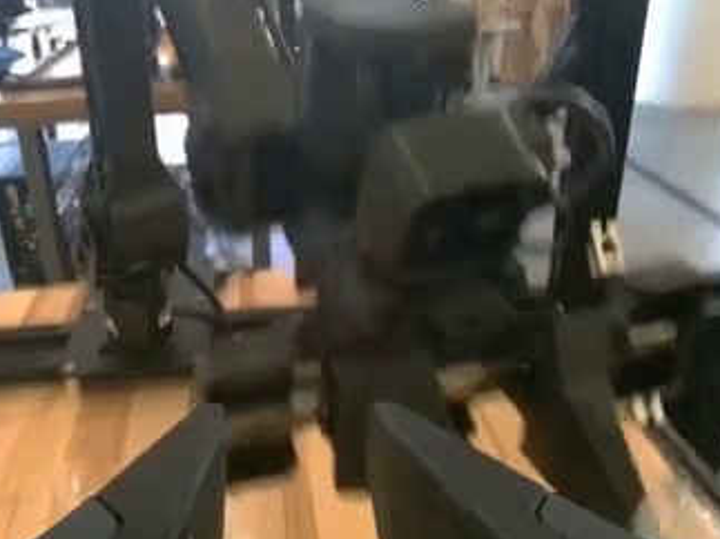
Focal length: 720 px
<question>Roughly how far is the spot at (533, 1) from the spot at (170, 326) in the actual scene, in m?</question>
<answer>4.218 m</answer>
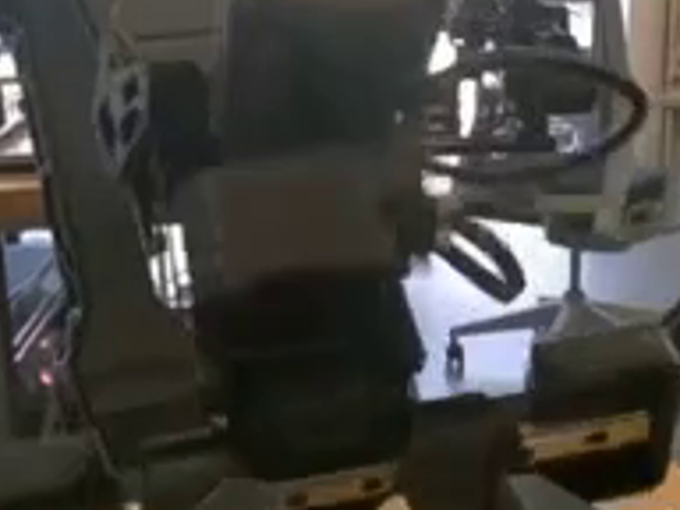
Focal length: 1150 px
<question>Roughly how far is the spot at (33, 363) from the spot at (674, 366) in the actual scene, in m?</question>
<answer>1.919 m</answer>
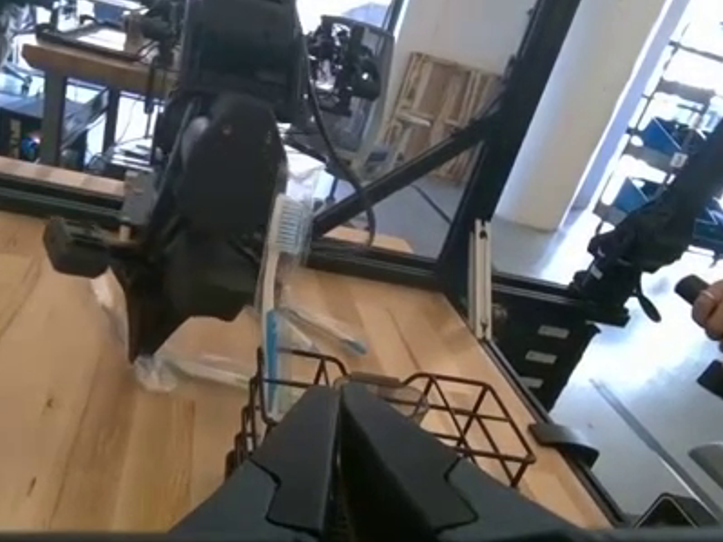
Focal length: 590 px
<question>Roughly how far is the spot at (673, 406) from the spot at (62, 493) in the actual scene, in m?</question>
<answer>2.889 m</answer>
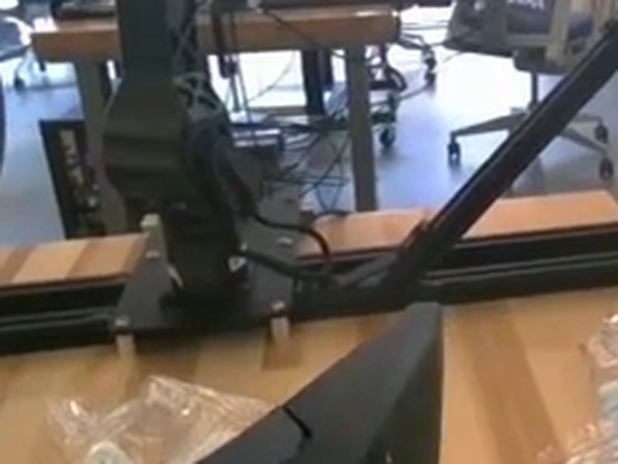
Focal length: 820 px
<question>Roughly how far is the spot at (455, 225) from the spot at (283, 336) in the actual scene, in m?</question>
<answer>0.145 m</answer>
